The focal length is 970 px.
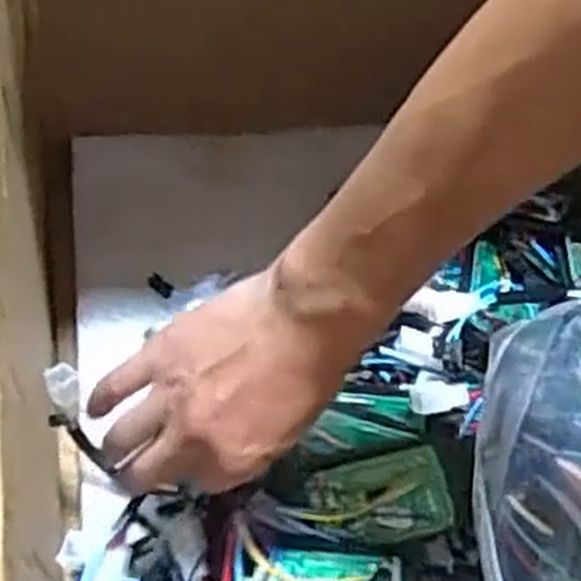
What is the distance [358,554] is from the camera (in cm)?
57.2

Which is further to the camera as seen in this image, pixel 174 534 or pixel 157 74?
pixel 157 74

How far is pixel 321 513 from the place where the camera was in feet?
1.838

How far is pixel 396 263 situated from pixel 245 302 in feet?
0.306

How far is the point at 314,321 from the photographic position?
1.564 ft

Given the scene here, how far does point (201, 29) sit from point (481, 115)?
37.3 centimetres

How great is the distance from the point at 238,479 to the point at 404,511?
11.4 cm

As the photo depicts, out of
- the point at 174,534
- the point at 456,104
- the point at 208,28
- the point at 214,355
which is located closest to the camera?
the point at 456,104

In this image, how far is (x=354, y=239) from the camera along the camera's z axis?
1.418ft

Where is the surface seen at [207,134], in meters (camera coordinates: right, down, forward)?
(-0.067, -0.126, 0.766)

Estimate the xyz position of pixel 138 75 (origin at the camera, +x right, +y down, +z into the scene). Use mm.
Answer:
(-117, -165, 723)

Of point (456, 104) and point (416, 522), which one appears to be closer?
point (456, 104)

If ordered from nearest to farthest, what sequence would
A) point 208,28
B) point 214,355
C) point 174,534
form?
1. point 214,355
2. point 174,534
3. point 208,28

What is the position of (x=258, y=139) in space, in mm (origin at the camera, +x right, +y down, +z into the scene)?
(-26, -121, 763)

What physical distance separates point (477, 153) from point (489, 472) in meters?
0.198

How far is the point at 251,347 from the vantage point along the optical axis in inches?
19.05

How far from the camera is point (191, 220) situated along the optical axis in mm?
701

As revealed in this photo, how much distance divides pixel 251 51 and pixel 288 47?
0.093ft

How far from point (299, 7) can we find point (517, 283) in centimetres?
24.8

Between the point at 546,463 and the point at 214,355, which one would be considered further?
the point at 546,463

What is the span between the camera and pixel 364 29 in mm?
702

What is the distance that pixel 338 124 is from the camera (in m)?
0.765

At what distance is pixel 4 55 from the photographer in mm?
492
